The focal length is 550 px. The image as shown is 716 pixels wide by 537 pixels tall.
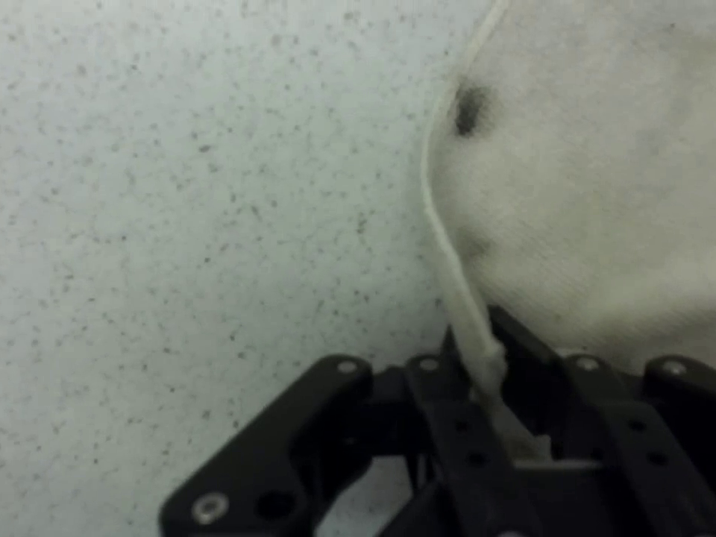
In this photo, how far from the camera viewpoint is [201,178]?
0.159 metres

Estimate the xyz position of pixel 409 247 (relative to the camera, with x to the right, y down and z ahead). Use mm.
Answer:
(16, -6, 165)

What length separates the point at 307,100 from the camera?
0.155 meters

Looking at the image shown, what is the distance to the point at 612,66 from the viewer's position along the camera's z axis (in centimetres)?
15.1

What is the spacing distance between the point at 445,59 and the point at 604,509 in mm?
119

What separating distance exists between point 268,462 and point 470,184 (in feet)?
0.323

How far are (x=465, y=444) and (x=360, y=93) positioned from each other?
0.336 feet

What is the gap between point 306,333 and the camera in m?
0.171

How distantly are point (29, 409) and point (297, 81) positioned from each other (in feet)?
0.430

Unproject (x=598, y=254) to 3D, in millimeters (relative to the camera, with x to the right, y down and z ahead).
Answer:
(73, -4, 163)

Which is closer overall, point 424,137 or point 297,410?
point 297,410

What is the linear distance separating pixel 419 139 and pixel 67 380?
0.131m

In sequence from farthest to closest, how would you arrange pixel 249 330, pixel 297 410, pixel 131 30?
pixel 249 330
pixel 131 30
pixel 297 410

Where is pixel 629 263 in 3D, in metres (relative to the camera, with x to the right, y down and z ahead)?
(0.082, -0.001, 0.164)

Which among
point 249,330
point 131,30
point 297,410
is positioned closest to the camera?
point 297,410

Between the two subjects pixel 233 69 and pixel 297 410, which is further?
pixel 233 69

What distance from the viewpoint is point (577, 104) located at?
6.03 inches

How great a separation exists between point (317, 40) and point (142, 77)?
4.9 centimetres

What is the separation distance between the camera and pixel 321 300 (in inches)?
6.64

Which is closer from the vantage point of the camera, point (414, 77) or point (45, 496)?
point (414, 77)

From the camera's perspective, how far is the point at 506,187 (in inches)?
6.22

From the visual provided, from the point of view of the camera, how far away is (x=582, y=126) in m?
0.154

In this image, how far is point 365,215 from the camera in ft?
0.534
